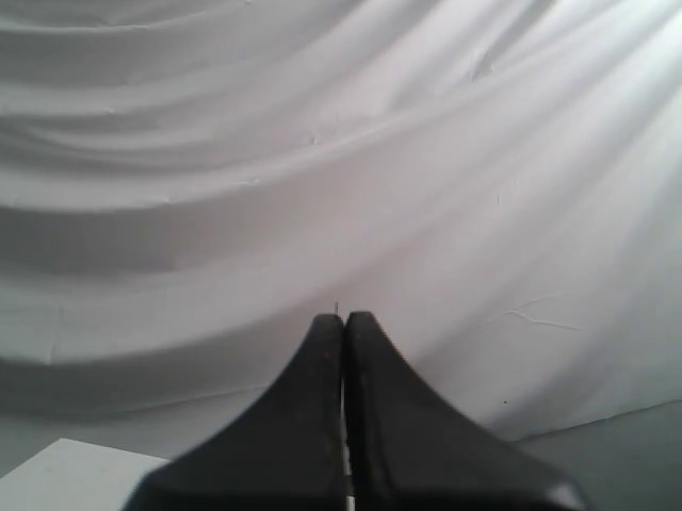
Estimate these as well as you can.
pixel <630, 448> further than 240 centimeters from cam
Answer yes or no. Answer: no
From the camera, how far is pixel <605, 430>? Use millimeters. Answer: 1021 millimeters
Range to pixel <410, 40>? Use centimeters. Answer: 85.7 centimeters
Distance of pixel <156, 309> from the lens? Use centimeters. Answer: 97.2 centimeters
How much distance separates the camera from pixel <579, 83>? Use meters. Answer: 0.833 meters
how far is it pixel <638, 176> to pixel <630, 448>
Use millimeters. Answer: 550 millimeters
